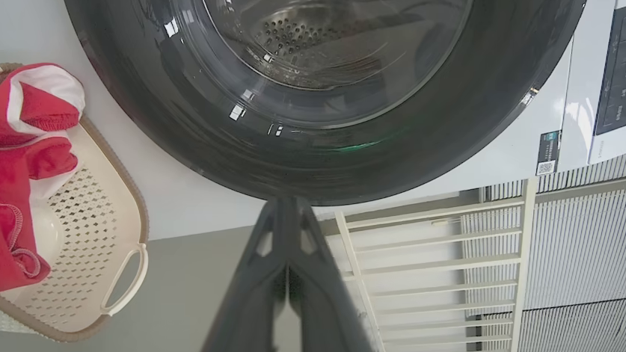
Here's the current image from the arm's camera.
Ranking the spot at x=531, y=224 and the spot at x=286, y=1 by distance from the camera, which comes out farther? spot at x=531, y=224
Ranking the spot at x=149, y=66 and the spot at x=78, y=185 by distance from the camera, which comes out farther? spot at x=78, y=185
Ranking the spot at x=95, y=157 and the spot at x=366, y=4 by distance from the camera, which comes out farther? spot at x=95, y=157
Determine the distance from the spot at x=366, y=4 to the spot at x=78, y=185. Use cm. 44.6
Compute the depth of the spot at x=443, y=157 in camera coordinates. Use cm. 41.3
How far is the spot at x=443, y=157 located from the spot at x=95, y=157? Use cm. 43.8
